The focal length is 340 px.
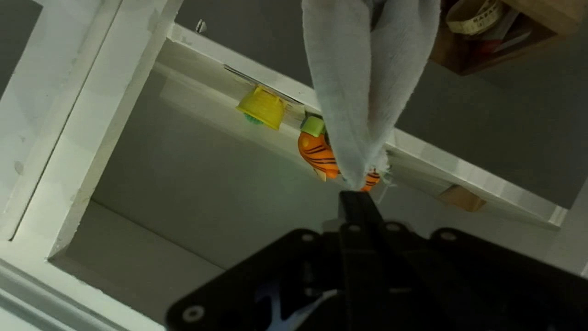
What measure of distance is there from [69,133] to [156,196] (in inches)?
16.71

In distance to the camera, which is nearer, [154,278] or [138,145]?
[154,278]

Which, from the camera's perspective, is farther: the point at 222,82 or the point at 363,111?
the point at 222,82

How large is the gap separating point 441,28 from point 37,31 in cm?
50.9

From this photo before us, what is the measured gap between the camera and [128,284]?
0.41 meters

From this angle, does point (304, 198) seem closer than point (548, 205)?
No

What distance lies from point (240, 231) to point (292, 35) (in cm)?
46.5

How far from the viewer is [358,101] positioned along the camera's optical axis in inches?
6.63

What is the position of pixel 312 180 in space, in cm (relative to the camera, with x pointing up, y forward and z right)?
(-2.9, 75.1, 3.6)

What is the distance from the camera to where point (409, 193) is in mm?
705

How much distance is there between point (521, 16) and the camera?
16.75 inches

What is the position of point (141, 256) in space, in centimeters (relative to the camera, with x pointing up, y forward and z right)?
(-14.4, 54.9, -25.3)

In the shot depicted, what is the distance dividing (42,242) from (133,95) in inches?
7.34

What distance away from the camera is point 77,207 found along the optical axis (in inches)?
14.69

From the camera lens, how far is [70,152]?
36.1 cm

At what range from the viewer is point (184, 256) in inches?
27.63

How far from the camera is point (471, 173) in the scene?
0.36m
